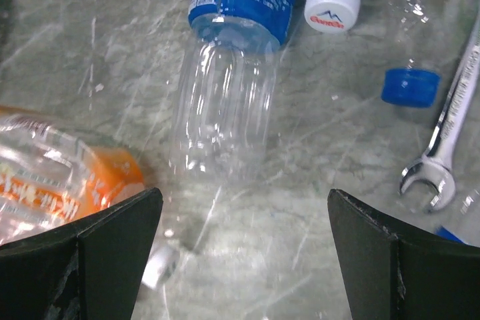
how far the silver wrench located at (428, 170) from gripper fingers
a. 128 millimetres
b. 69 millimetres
a. 128 millimetres
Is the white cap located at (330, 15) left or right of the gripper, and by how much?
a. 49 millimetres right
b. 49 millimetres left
a. 49 millimetres right
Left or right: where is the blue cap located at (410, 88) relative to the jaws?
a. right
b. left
a. right
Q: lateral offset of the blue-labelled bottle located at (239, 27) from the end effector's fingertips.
4 millimetres left
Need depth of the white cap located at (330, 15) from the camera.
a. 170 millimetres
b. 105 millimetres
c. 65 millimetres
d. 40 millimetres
a. 170 millimetres
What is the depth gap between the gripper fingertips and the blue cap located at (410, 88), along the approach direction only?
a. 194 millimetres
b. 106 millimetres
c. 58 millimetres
c. 58 millimetres
